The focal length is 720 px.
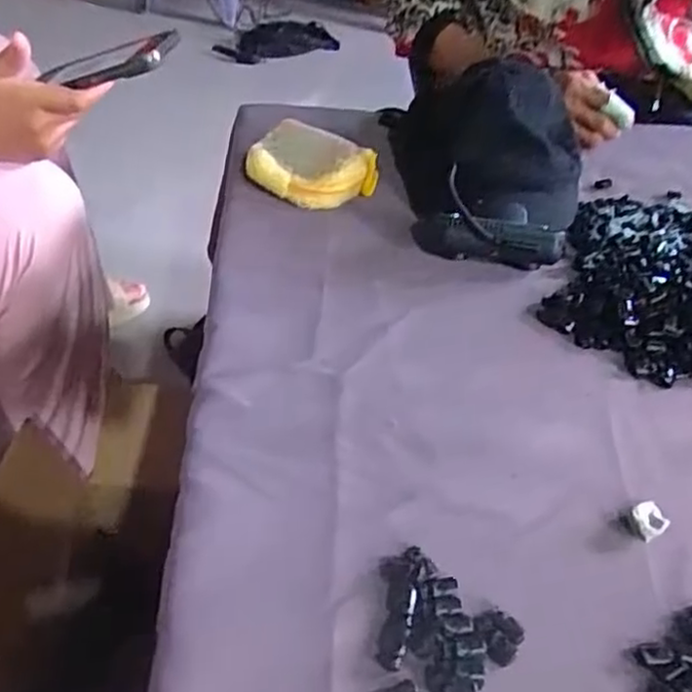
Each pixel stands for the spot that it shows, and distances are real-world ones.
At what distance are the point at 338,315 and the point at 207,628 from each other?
0.821ft

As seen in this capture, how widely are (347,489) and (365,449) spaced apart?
0.105 feet

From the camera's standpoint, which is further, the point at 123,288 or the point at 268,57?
the point at 268,57

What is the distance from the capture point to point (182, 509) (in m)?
0.403

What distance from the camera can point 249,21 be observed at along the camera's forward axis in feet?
7.426

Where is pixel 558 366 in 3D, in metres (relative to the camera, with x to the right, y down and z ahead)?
(0.151, 0.015, 0.508)

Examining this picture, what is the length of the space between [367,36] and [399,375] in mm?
1912

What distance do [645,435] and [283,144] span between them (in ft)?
1.293

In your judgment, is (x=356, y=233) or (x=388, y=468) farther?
(x=356, y=233)

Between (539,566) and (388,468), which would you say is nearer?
(539,566)

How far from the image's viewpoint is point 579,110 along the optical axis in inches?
28.35

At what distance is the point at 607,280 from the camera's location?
0.550m

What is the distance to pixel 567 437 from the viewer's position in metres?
0.459

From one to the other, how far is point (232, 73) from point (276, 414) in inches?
73.67

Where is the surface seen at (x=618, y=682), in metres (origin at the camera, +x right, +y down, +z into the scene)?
(0.131, 0.162, 0.345)

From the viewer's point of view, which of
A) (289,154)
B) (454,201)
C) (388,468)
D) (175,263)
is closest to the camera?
(388,468)

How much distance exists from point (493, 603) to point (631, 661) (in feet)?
0.229

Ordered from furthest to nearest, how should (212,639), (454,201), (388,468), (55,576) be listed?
(55,576) → (454,201) → (388,468) → (212,639)

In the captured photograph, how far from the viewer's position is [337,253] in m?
0.595

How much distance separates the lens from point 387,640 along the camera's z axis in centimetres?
34.7

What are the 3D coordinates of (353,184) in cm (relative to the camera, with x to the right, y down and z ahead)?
(0.6, -14.1, 62.9)

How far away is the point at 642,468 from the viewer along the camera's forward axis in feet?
1.453

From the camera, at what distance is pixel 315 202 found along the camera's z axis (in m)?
0.633
